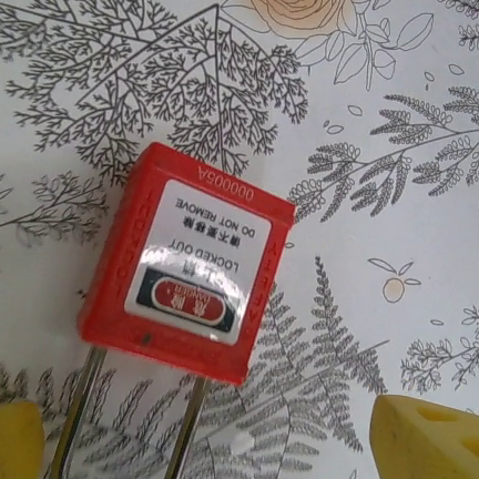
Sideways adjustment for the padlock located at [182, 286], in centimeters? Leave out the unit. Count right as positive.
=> -0.5
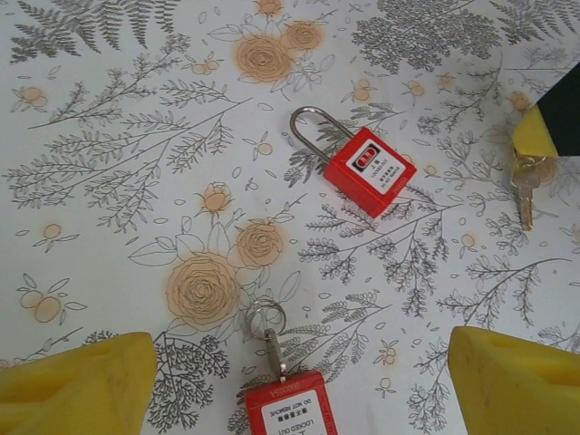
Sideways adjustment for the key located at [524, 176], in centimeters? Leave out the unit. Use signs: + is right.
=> 16.9
